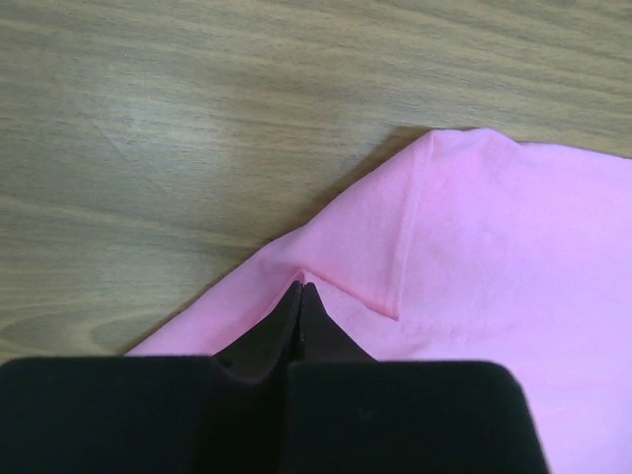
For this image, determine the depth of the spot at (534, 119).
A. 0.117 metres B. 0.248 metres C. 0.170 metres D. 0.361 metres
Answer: C
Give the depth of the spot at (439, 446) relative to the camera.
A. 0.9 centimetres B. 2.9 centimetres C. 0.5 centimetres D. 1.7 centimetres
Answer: B
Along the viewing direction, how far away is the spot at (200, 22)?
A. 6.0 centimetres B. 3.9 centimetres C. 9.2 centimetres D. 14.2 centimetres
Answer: D
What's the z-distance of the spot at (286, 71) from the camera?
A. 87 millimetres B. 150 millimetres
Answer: B
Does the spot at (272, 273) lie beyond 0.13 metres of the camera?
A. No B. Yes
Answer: B
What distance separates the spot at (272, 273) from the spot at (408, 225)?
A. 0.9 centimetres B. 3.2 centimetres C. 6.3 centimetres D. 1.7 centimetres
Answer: C
